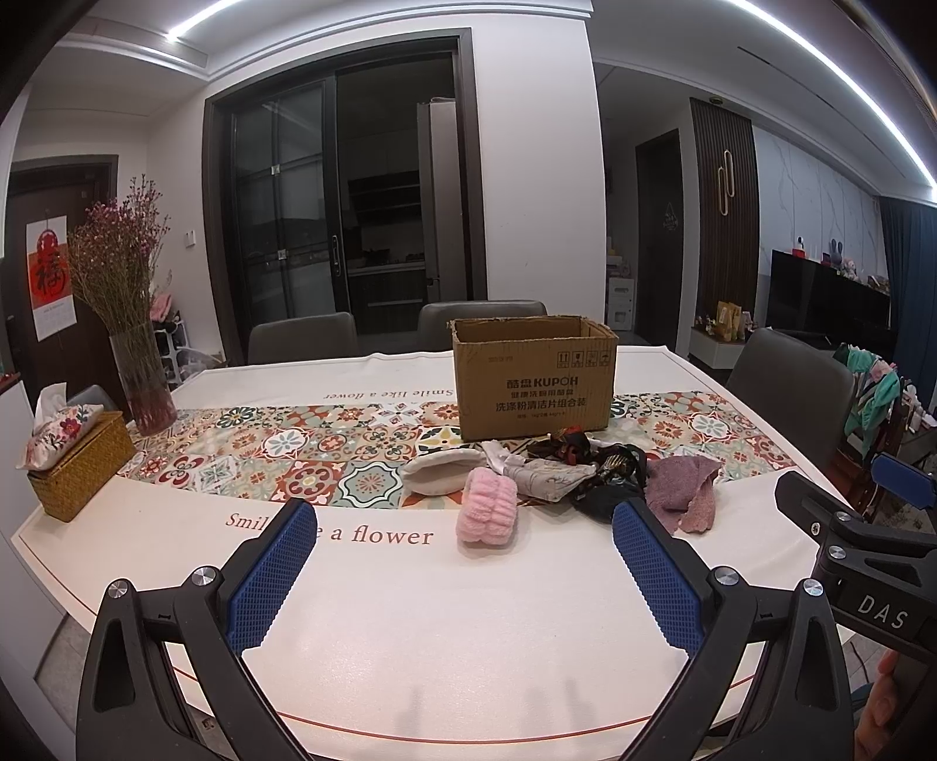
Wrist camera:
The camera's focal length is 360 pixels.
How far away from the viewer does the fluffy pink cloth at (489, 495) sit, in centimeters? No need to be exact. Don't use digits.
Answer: thirty-four centimetres
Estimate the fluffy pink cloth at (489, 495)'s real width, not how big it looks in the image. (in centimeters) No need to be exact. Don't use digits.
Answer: six centimetres
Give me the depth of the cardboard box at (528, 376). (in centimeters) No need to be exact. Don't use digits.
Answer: forty-nine centimetres
